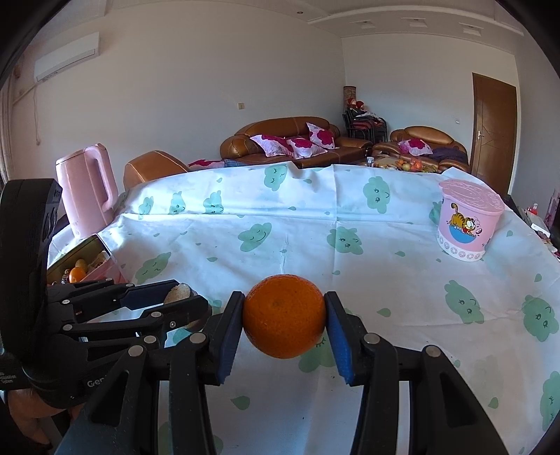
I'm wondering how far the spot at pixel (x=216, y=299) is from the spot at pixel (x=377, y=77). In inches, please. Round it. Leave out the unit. 181
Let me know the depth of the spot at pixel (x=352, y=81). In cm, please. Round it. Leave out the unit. 332
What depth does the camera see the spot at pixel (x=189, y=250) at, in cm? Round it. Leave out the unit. 29
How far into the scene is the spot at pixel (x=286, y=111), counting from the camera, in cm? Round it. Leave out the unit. 284
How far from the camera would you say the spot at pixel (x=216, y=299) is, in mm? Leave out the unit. 209
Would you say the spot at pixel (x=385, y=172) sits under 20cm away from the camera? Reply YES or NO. NO
